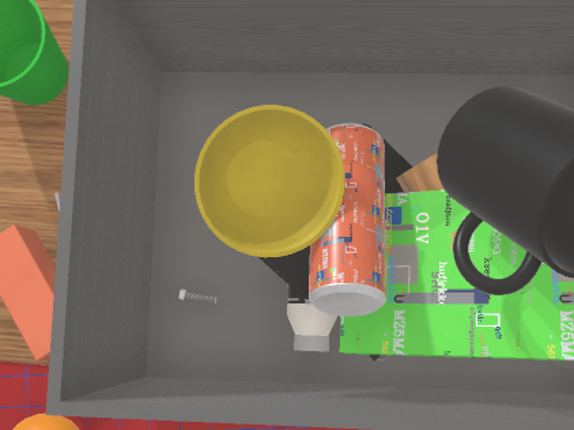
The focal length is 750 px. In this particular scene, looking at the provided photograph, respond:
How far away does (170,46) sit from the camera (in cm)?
64.1

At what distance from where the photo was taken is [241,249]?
500 millimetres

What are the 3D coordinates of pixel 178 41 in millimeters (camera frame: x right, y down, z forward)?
(-91, -145, 628)

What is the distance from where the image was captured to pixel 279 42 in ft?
2.05

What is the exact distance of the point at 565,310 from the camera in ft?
1.62

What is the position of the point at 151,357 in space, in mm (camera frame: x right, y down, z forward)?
(-122, 128, 667)

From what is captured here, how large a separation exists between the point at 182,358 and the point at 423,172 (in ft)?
0.88

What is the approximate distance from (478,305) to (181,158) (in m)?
0.31

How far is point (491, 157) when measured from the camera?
439 mm

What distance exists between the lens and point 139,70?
2.048 feet

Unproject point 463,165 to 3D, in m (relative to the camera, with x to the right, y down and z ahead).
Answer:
(0.108, -0.030, 0.464)

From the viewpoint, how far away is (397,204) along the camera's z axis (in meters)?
0.56

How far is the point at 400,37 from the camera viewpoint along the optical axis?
1.991ft

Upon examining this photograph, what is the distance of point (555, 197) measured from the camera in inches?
19.52
